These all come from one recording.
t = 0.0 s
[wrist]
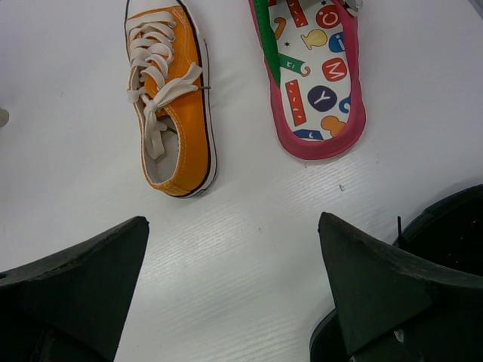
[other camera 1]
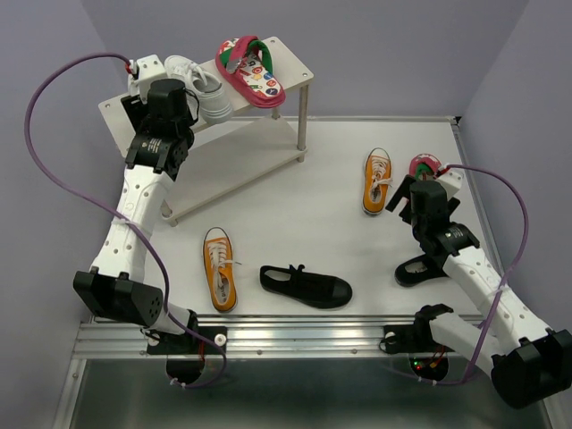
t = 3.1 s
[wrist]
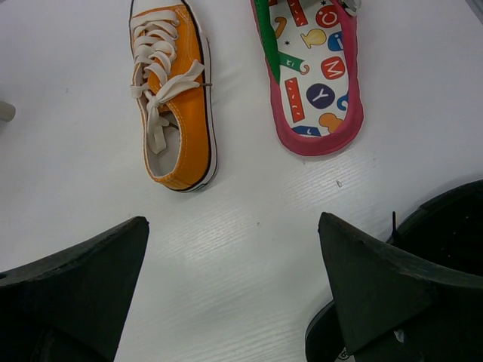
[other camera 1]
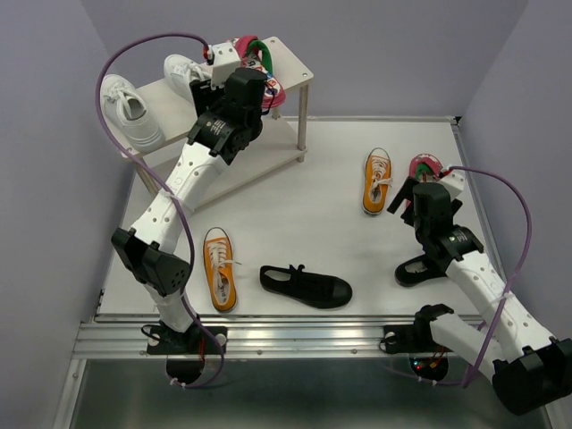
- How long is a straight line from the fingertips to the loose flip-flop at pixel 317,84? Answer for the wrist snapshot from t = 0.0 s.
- 18.2 centimetres
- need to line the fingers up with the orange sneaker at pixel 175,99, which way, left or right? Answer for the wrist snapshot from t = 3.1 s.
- left
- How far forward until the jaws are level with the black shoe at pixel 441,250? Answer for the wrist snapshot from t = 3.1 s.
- 3.0 centimetres
